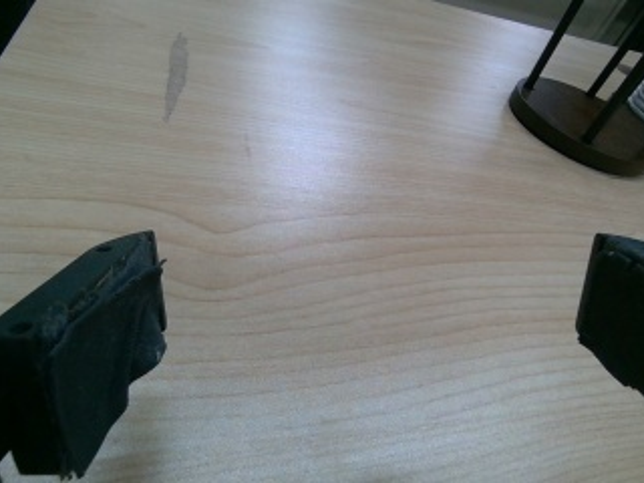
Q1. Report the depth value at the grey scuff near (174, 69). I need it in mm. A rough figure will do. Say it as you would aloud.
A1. two hundred twenty-eight millimetres

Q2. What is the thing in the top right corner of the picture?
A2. A dark round stand with thin posts

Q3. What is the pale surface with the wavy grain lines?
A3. It is a light wood-grain tabletop.

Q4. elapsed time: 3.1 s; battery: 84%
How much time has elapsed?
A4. 3.1 s

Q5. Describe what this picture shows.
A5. A light wood-grain tabletop with a greyish mark on it, seen between two black gripper fingers, with a dark round-based stand near the far edge.

